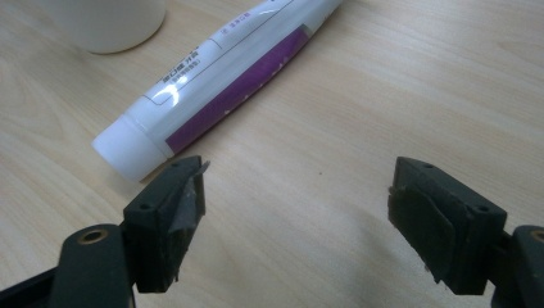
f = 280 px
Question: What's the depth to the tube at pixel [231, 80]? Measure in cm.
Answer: 14.3 cm.

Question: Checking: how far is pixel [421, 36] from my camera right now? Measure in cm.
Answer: 17.8 cm.

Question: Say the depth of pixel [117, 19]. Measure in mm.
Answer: 175 mm.

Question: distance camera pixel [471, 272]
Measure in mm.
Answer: 65 mm.

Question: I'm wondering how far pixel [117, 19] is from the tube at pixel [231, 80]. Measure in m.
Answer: 0.096 m.

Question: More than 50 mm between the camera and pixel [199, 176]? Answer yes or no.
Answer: Yes.

